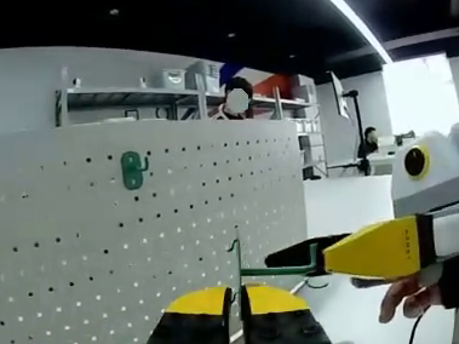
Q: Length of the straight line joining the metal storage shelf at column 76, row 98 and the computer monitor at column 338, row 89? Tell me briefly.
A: Estimated: 2344 mm.
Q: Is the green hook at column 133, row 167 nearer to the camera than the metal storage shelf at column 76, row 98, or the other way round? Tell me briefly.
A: Should be the green hook.
